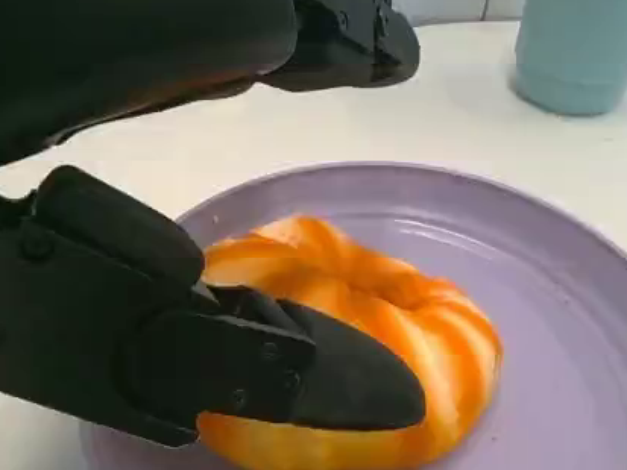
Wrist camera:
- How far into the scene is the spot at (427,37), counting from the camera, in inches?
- Looking through the camera, the spot at (427,37) is about 17.5 in away.
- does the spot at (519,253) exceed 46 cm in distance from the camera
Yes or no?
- no
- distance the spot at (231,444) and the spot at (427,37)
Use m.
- The spot at (231,444) and the spot at (427,37) are 0.363 m apart.
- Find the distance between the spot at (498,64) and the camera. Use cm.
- From the viewpoint of this photo, the spot at (498,64) is 41.4 cm away.
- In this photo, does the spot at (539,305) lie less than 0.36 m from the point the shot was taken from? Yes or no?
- yes
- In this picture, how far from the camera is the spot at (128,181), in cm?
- In camera coordinates, the spot at (128,181) has a depth of 31.3 cm.
